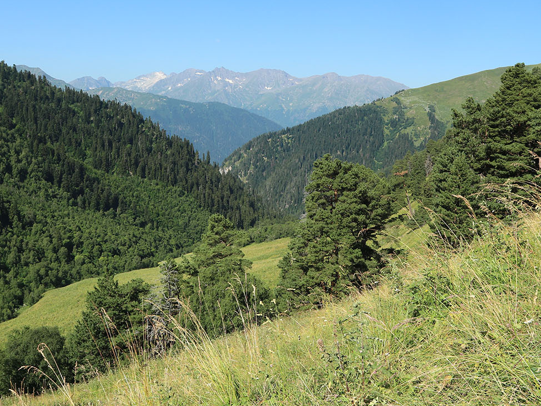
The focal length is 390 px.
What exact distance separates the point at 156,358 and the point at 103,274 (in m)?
35.7

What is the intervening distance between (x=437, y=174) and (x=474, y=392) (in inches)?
1030

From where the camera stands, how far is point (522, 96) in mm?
29338

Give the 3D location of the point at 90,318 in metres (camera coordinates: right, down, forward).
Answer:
(-13.17, 8.59, 30.30)

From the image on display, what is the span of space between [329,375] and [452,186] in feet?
73.9

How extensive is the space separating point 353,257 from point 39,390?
22.9m

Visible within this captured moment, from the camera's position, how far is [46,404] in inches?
280

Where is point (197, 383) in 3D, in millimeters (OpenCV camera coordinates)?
(-833, 2119, 4683)

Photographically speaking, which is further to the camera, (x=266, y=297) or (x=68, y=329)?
(x=68, y=329)

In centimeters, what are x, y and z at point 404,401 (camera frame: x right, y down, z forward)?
(113, 166, 318)

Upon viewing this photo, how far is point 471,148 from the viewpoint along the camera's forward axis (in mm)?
28647

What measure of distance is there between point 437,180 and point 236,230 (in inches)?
1143

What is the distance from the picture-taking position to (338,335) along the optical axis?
4884 mm

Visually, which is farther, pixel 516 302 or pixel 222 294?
pixel 222 294

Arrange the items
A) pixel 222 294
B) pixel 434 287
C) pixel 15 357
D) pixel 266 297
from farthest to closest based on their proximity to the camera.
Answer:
pixel 15 357 → pixel 222 294 → pixel 266 297 → pixel 434 287

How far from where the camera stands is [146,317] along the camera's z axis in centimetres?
530

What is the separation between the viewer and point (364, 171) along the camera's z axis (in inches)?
1282

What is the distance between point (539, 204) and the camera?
19.2 ft

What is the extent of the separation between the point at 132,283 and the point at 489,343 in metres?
46.4

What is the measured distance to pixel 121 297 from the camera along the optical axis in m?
38.6

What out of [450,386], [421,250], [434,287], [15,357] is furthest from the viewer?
[15,357]

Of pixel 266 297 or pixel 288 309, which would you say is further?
pixel 266 297

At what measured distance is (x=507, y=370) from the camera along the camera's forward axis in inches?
112
